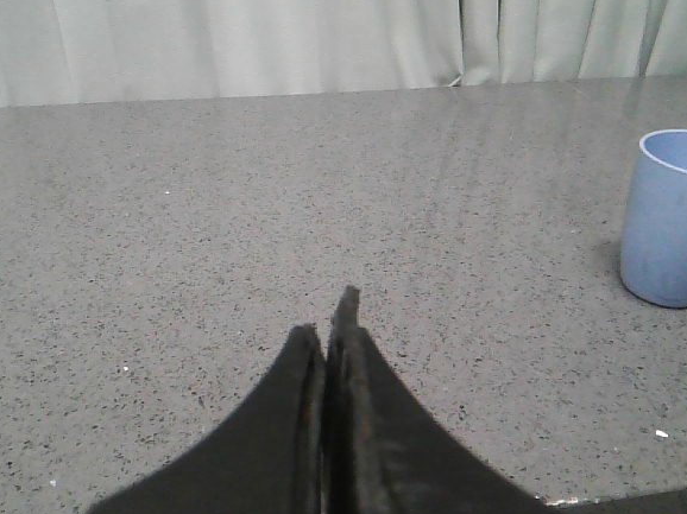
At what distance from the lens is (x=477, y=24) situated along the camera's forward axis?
2.581 ft

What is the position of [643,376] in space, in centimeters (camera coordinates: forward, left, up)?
(35.7, -18.0, -7.2)

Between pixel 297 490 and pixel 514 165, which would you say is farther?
pixel 514 165

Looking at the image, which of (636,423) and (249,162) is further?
(249,162)

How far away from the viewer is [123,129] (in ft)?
2.27

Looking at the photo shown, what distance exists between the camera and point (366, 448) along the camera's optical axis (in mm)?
77

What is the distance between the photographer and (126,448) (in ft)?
1.03

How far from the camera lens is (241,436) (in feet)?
0.25

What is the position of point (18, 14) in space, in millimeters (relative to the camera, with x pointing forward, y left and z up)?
(699, 395, 295)

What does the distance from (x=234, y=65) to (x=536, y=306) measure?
0.55 m

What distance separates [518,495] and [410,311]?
34.3 centimetres

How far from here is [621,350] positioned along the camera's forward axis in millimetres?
376

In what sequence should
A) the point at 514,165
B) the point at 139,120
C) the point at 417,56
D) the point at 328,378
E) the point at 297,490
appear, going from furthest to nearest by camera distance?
the point at 417,56, the point at 139,120, the point at 514,165, the point at 328,378, the point at 297,490

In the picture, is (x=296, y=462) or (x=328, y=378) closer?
(x=296, y=462)

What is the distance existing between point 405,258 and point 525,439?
18.1 centimetres

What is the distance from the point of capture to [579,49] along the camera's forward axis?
83.5cm

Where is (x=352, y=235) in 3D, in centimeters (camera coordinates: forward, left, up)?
(49.3, -0.8, 1.8)

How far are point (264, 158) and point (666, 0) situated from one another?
62.8cm

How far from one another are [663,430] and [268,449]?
31.8cm

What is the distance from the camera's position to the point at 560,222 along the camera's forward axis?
0.51 meters

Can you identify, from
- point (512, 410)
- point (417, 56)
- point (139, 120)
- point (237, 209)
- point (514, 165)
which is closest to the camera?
point (512, 410)

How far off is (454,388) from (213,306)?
0.574 ft

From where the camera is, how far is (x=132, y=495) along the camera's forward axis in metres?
0.06
